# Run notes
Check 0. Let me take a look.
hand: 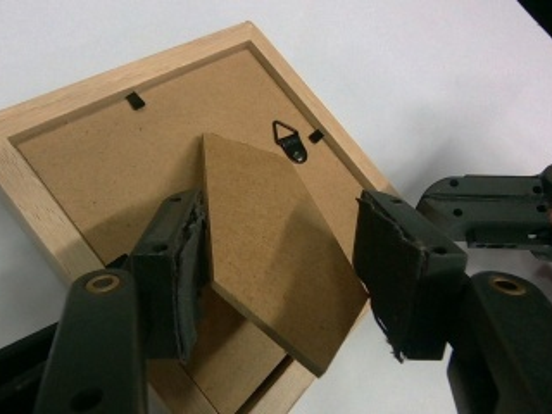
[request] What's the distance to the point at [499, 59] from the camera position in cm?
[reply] 32.2 cm.
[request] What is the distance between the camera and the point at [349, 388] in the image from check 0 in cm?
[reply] 15.0 cm.
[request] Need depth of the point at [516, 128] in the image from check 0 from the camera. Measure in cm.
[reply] 29.1 cm.
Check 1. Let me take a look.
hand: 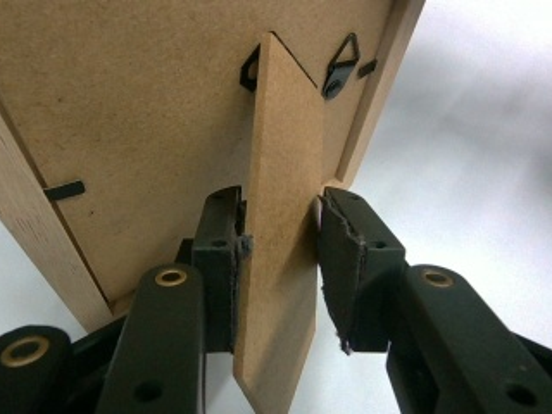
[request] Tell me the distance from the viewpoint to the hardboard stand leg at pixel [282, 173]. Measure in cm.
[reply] 8.3 cm.
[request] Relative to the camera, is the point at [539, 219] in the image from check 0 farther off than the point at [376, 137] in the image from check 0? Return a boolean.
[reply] False
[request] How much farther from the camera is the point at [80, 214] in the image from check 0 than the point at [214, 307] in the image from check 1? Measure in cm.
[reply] 3.1 cm.
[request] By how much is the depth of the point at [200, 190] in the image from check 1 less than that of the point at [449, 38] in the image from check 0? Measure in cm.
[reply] 17.7 cm.
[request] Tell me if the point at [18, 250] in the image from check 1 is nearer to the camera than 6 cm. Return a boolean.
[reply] False
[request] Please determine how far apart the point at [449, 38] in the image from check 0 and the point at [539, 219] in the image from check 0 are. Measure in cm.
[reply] 21.9 cm.
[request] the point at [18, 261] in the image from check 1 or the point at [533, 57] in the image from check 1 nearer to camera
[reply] The point at [18, 261] in the image from check 1.
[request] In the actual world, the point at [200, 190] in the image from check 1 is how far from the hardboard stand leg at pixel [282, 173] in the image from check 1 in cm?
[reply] 4.6 cm.
